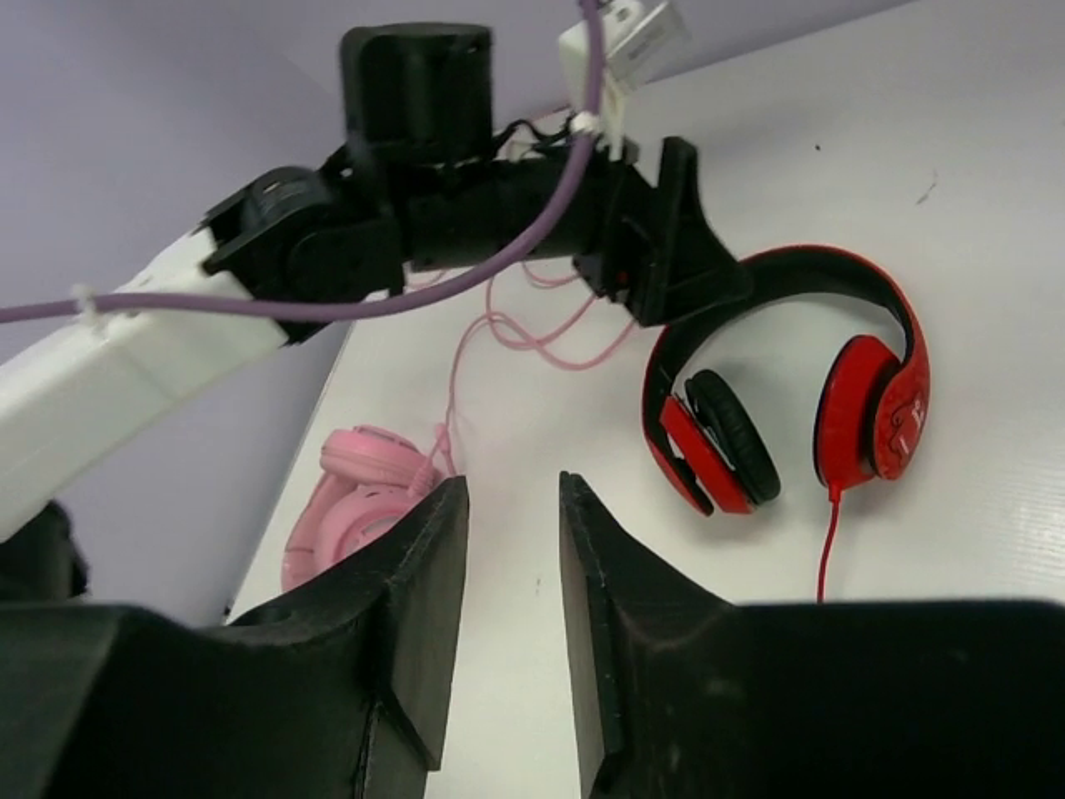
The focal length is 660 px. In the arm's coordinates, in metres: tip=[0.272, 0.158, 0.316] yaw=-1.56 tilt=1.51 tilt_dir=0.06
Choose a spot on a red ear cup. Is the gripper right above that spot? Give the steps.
Red ear cup: at (862, 370)
Where the gripper would land: (872, 700)
Gap right in the picture ≈ 0.057 m
Gap up in the picture ≈ 0.132 m
Picture right, in the arm's axes = (cos(yaw), sin(yaw)) = (cos(-1.56), sin(-1.56)) = (0.011, -1.000)
Picture up, in the arm's axes = (-sin(yaw), cos(yaw)) = (1.000, 0.011)
Move = gap right · picture right + gap up · picture up = 0.057 · (0.011, -1.000) + 0.132 · (1.000, 0.011) = (0.133, -0.056) m
Goal = tip + move = (0.272, 0.158) + (0.133, -0.056) = (0.405, 0.102) m
Distance to move = √(0.133² + (-0.056)²) = 0.144 m
Lined up (within 0.02 m)? 0.144 ≥ 0.02, so no
